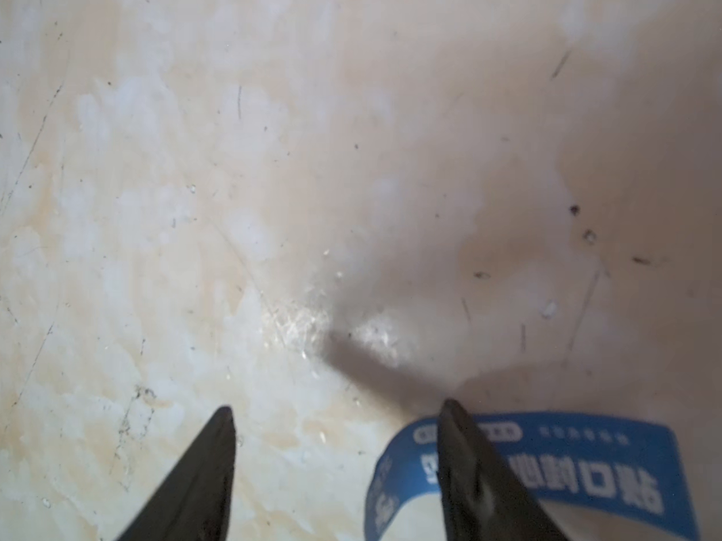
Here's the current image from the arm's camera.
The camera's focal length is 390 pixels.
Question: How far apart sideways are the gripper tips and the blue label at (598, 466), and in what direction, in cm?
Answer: Right by 5.8 centimetres.

